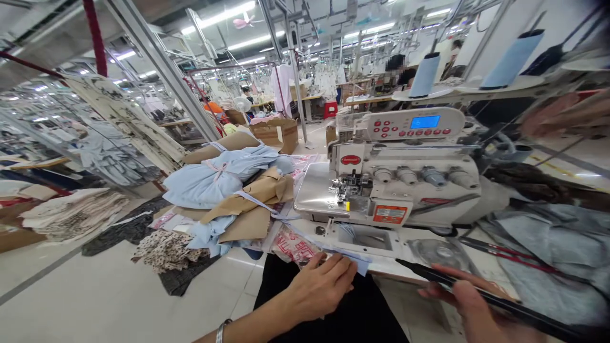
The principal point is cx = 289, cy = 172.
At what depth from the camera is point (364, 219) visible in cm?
33.9

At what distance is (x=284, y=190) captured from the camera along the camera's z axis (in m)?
0.431

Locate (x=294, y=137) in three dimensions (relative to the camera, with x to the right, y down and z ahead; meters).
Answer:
(0.072, -0.681, 2.225)

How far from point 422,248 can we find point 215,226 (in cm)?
43.5

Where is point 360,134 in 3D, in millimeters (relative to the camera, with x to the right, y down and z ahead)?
(126, -89, 268)

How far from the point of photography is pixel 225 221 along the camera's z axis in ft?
1.146

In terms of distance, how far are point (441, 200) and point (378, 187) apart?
0.122 meters

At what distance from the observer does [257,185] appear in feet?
1.423

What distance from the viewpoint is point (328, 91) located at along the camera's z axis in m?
3.586

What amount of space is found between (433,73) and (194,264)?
5.823ft

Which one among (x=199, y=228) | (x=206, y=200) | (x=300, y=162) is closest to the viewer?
(x=199, y=228)

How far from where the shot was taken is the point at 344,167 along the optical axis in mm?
282

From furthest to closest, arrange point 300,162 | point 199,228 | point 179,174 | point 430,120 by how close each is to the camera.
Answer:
point 300,162 > point 179,174 > point 199,228 > point 430,120

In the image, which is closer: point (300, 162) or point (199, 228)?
point (199, 228)

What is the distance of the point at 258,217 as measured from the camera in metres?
0.370

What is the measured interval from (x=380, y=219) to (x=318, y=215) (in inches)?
5.21

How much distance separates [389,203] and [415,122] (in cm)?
20.1

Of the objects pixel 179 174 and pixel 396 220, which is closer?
pixel 396 220

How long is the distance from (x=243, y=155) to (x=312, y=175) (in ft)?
0.915

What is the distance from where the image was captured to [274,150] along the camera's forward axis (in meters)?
0.652

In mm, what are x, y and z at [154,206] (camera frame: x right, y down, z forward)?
(-1742, 578, 1930)

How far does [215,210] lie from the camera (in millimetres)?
368

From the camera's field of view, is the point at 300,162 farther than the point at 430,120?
Yes
